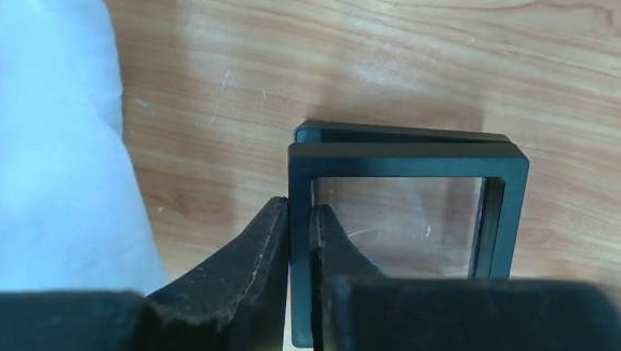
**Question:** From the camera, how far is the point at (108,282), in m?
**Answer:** Somewhere near 0.119 metres.

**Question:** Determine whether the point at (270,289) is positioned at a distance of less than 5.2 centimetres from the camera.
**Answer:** no

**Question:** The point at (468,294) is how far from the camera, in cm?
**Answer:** Around 3.4 centimetres.

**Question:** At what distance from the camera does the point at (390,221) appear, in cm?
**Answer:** I'd say 17.7 centimetres.

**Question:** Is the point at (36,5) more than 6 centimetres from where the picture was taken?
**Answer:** yes

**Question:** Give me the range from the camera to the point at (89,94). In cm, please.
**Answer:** About 12.8 centimetres.

